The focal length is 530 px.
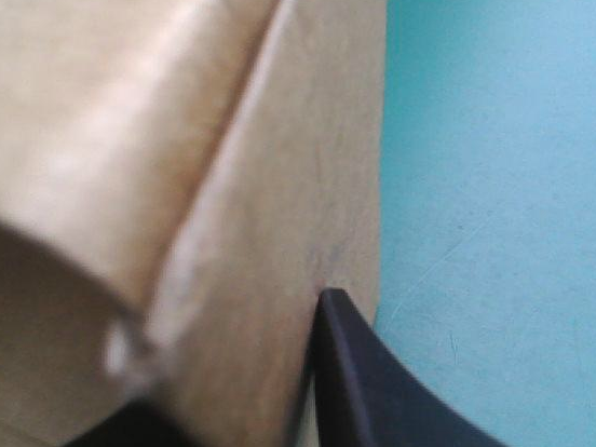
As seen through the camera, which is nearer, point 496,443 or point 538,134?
point 496,443

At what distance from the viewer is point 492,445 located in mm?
68

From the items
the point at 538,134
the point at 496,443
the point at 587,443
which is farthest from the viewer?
the point at 538,134

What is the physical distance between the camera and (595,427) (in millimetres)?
208

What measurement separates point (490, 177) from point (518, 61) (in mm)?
84

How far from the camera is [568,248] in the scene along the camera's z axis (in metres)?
0.244

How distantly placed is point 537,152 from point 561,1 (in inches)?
4.71

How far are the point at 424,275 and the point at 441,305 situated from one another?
15 mm

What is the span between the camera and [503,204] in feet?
0.849

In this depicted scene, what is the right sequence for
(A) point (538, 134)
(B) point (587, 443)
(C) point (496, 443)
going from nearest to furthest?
(C) point (496, 443) < (B) point (587, 443) < (A) point (538, 134)

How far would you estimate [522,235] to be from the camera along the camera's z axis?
250 mm

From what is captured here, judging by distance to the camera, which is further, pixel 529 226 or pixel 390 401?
pixel 529 226

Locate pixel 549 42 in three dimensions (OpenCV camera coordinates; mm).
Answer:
(144, -104, 308)

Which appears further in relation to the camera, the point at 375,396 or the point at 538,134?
the point at 538,134

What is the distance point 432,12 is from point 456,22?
17 millimetres

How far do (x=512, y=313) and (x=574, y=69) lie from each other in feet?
0.494

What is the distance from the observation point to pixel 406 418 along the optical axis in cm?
7.4

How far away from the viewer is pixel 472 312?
0.234m

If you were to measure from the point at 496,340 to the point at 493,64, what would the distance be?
0.530ft

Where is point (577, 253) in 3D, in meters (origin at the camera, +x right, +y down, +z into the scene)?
(0.123, 0.013, 0.243)

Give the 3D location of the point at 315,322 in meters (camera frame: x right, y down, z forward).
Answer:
(0.004, 0.021, 0.114)

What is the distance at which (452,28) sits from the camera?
323 millimetres

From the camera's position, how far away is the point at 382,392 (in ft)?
0.263
